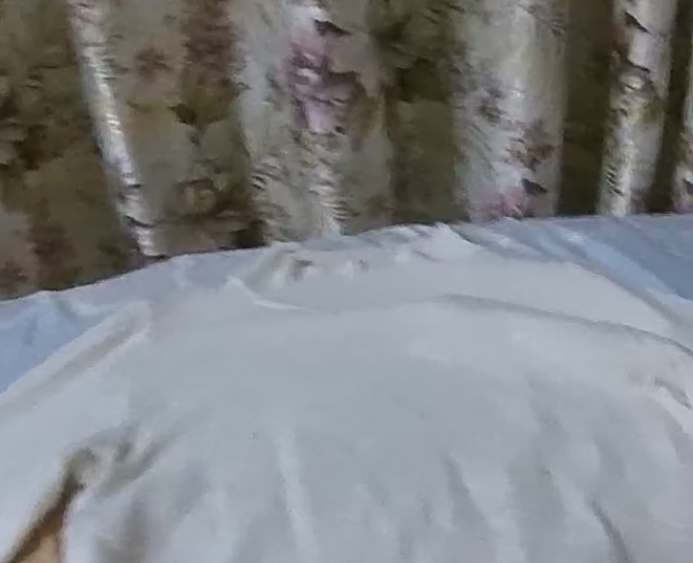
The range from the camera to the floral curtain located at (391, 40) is 67.3 centimeters.
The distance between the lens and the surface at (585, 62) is 66.9 centimeters.
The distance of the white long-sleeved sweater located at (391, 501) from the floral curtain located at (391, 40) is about 52.6 centimeters.
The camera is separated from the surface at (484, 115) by 68.8 centimeters.
